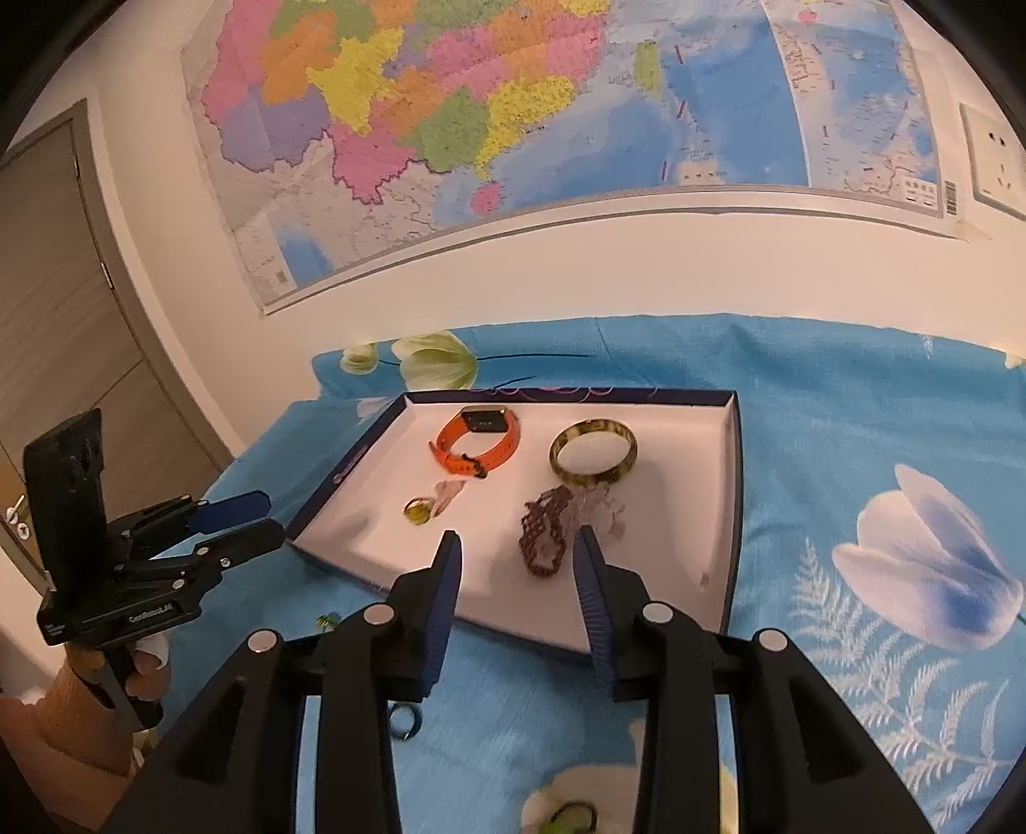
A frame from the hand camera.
breadth of the orange watch	6.8 cm.
the map camera distance	28.9 cm.
depth of the blue cloth	24.2 cm.
distance from camera to the orange watch	32.3 cm.
